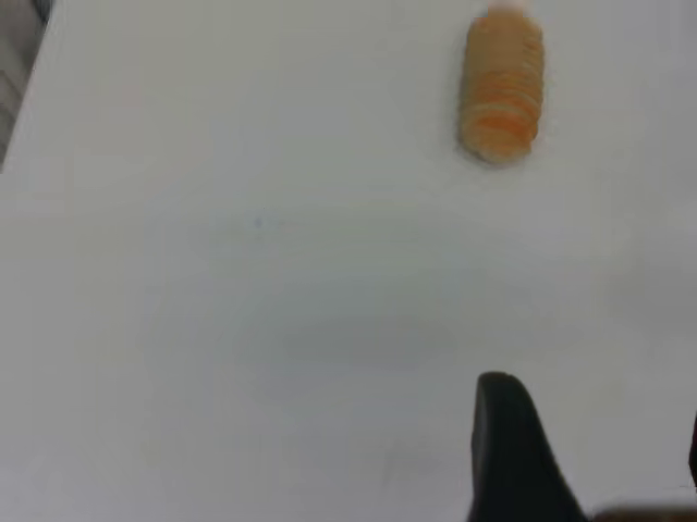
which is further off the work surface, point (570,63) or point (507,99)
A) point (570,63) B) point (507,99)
B
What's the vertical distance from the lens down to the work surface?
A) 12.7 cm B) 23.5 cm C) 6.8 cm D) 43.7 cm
D
